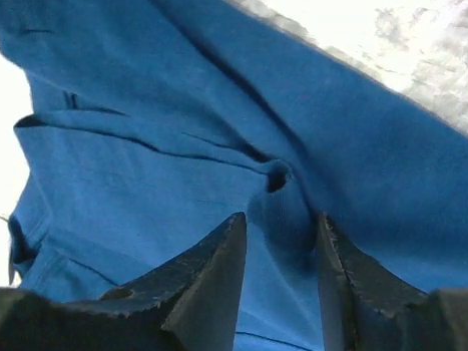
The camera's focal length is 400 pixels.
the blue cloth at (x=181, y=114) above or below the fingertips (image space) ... Above.
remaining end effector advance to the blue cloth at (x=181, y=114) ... 3.3 centimeters.
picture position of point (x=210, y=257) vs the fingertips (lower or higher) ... Lower.
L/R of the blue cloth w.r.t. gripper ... Left.
